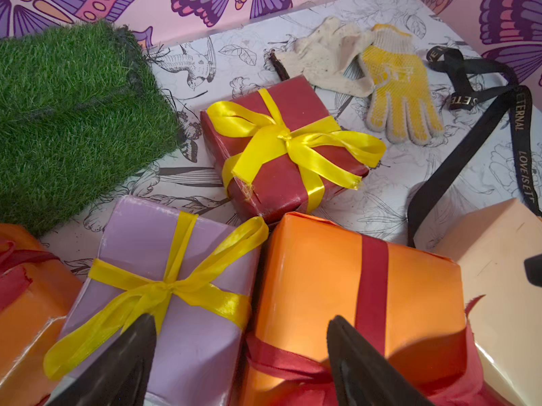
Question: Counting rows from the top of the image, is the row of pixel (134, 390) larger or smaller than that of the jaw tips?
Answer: Larger

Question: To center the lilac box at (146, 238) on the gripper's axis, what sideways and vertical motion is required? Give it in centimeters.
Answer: 8.0 cm left / 2.6 cm down

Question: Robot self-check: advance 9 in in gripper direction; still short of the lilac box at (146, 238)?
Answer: No

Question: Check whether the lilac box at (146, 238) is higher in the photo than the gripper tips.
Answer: Yes

